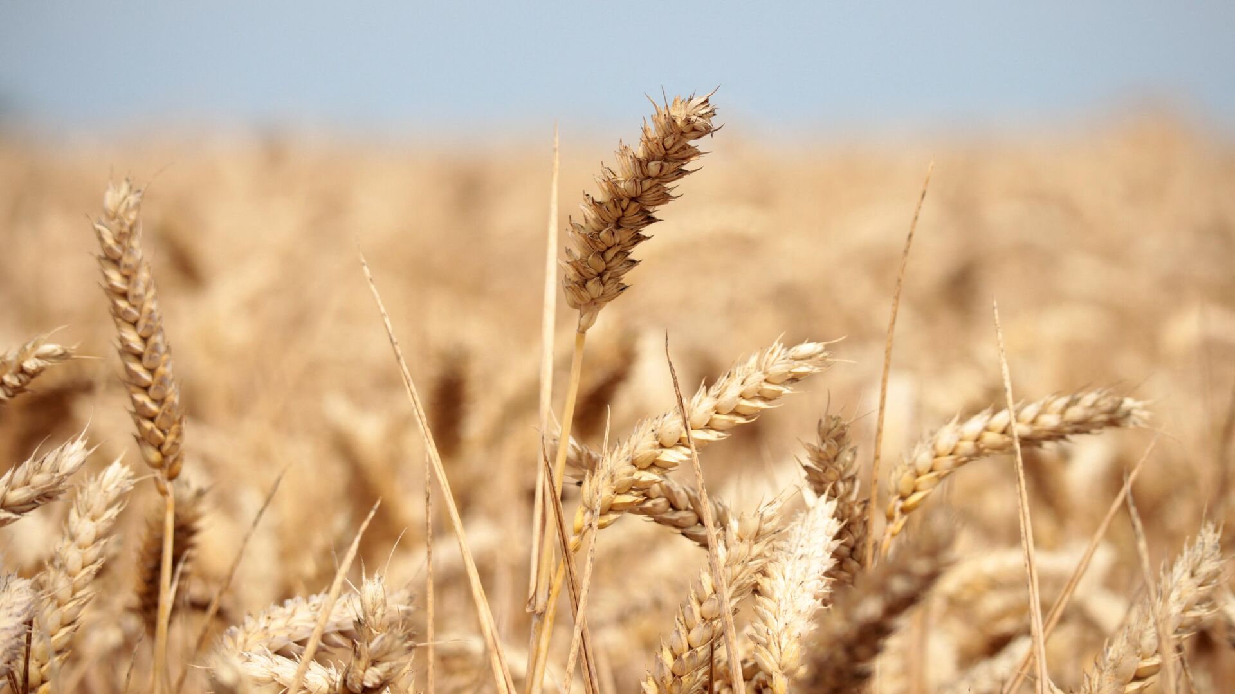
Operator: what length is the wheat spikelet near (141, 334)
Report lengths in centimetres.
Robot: 9.0cm
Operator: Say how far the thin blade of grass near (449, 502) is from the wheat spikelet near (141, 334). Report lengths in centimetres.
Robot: 10.8cm
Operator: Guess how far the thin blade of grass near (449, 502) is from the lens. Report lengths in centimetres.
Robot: 22.3cm
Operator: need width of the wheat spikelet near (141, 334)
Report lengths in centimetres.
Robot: 1.2cm
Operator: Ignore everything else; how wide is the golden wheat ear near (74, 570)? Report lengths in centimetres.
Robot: 1.3cm
